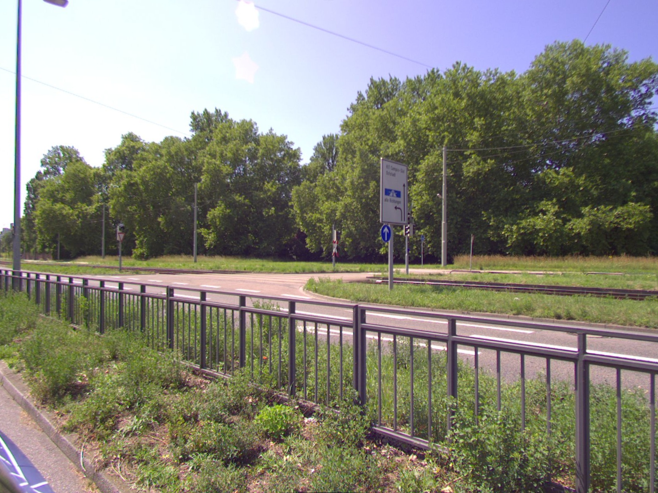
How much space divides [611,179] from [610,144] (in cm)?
494

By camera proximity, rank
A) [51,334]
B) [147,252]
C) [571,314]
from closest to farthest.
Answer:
[51,334] < [571,314] < [147,252]

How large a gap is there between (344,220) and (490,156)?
63.4 ft

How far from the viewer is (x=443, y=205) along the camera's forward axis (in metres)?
41.5

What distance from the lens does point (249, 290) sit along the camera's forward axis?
699 inches

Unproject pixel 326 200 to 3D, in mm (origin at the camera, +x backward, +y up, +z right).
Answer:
(-57777, 6317, -335)

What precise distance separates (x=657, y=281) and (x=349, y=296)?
1566 cm

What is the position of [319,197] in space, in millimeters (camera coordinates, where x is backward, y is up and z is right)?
(-53856, 6233, -1303)

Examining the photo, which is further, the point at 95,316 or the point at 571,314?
the point at 571,314

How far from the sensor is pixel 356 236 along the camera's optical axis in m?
52.4

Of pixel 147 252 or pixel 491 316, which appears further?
pixel 147 252

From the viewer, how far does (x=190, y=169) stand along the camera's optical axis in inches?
3076

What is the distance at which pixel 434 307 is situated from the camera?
11.6 m

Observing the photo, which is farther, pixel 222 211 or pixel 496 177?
pixel 222 211

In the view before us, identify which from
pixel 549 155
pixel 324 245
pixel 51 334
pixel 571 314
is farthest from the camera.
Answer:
pixel 324 245

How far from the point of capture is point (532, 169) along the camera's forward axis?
42919 mm

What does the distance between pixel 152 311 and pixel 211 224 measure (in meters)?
57.4

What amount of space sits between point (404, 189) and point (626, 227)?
31704 mm

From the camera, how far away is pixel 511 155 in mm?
43135

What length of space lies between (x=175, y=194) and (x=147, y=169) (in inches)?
220

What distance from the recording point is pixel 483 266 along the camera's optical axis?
1337 inches

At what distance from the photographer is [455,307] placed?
1127 cm

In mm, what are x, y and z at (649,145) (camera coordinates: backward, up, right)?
(-38653, 9277, 30336)
